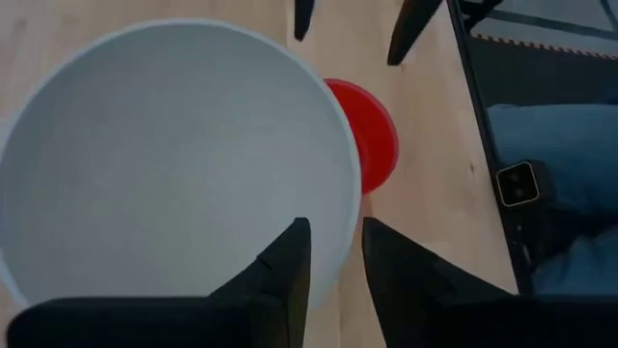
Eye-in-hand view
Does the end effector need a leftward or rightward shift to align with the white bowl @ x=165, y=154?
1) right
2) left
2

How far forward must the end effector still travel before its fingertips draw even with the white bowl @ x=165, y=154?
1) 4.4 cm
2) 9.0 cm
2

